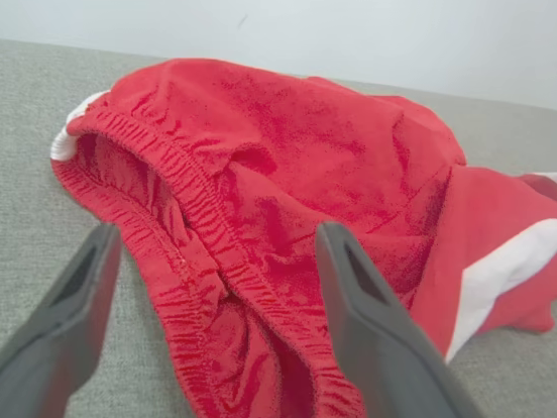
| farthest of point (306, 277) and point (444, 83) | Point (444, 83) |
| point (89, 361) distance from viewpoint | 84 mm |
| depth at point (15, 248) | 197 mm |
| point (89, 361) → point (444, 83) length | 799 mm |
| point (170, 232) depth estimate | 213 mm |
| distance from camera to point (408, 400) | 71 mm |
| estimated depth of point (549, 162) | 485 mm |
